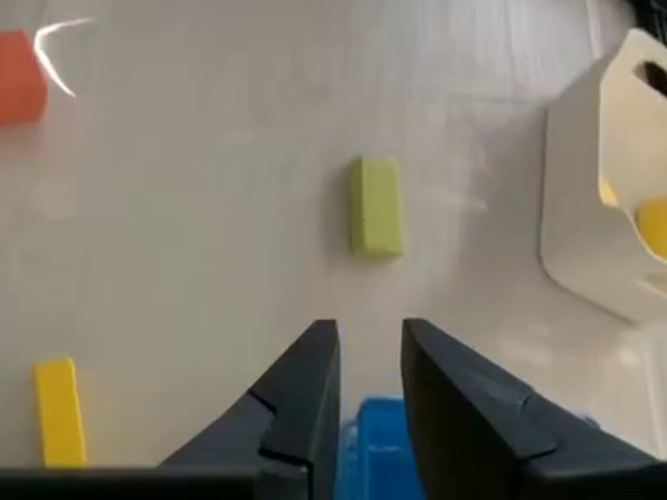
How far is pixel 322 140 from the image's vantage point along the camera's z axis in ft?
1.177

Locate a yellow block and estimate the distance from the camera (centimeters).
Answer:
(59, 412), 22.5 centimeters

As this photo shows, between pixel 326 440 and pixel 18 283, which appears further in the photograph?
pixel 18 283

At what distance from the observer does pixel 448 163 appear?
40.4cm

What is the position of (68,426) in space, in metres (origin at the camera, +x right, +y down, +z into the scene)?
(-0.105, 0.070, 0.225)

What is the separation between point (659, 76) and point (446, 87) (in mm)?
203

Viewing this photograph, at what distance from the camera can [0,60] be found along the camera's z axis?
0.249 metres

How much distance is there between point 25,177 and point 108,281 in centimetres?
6.3

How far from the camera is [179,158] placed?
309 mm

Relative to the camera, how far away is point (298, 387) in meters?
0.076

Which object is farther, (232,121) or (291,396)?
(232,121)

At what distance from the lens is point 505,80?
46.5 centimetres

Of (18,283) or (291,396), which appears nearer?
(291,396)

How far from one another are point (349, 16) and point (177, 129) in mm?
166

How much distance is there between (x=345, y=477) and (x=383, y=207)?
0.513 ft

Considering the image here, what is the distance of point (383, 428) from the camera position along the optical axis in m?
0.286

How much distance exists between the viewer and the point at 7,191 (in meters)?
0.262

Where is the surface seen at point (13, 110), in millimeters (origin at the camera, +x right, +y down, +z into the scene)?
(-148, -64, 262)
